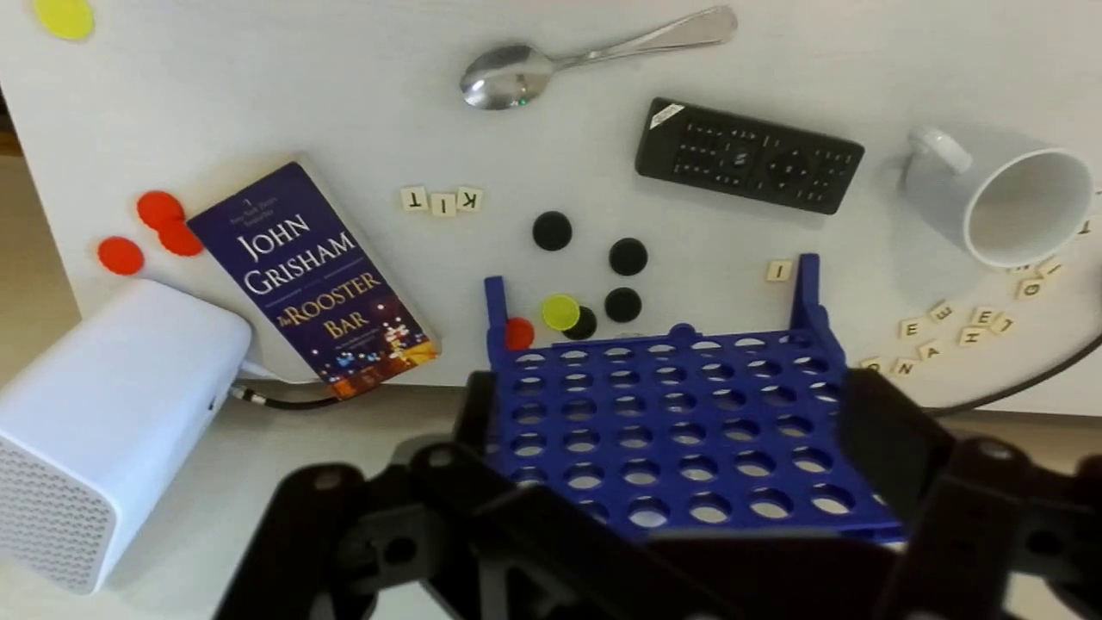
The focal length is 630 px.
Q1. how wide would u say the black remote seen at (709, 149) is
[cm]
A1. 5.5cm

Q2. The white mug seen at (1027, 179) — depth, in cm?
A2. 45.2cm

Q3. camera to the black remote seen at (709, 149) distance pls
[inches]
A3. 17.8in

